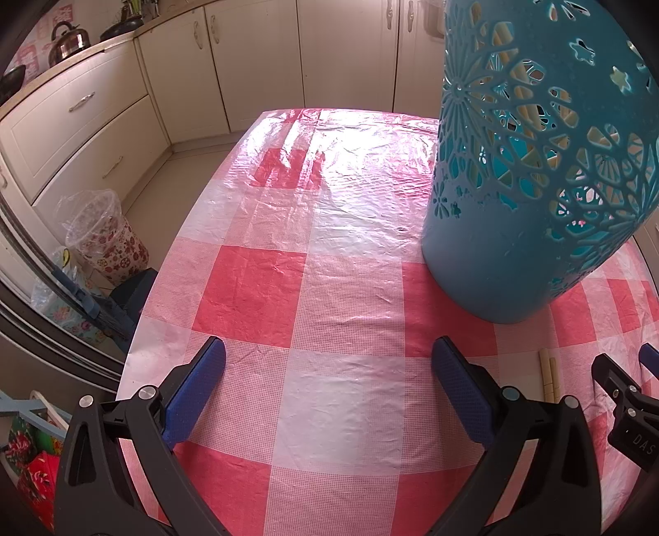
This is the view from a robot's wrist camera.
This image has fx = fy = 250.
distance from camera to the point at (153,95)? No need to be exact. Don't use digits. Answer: seventy-seven centimetres
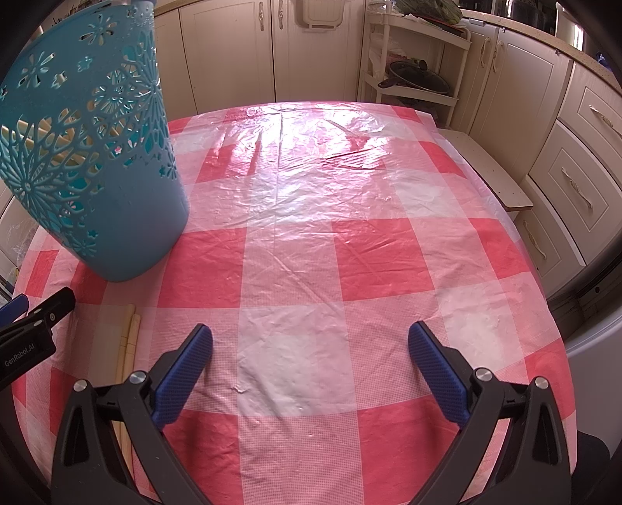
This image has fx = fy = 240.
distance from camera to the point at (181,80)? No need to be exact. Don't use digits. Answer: sixty-nine centimetres
